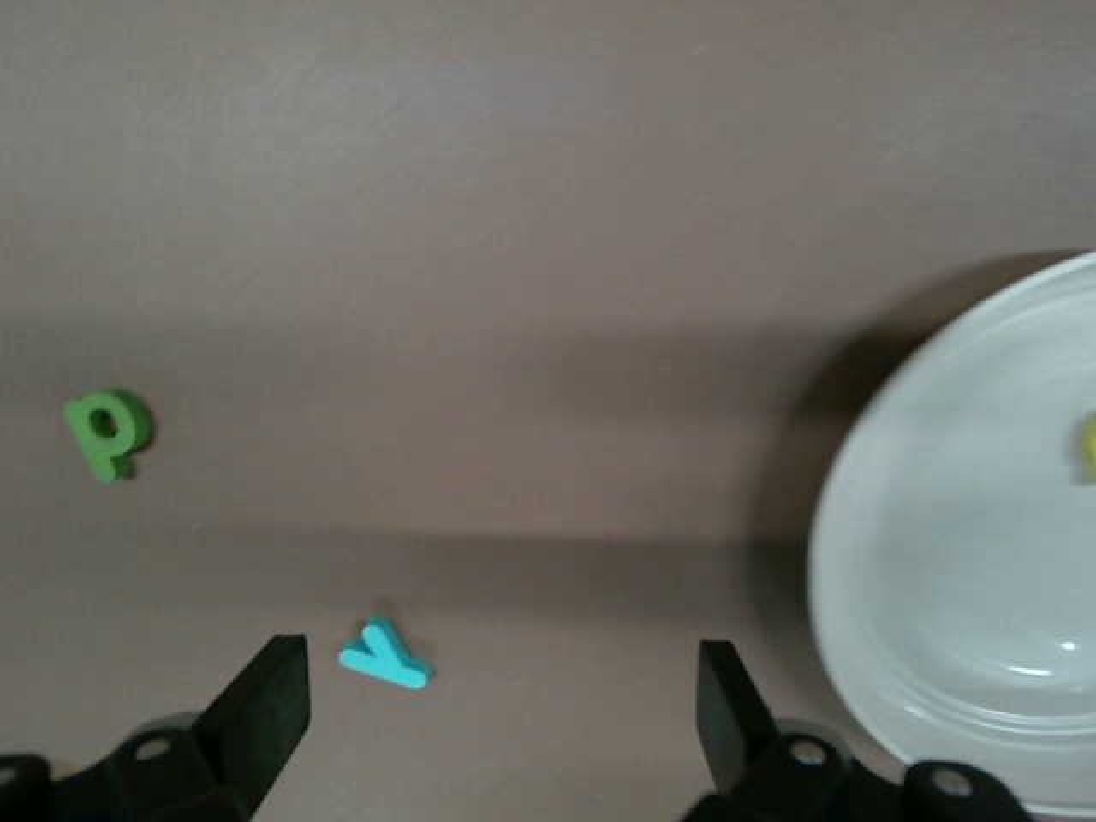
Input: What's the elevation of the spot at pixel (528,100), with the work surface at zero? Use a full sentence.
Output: Relative to the work surface, the height of the spot at pixel (528,100) is 0.0 in.
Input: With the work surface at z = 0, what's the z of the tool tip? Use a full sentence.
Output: The fingertips are 3.3 in off the work surface.
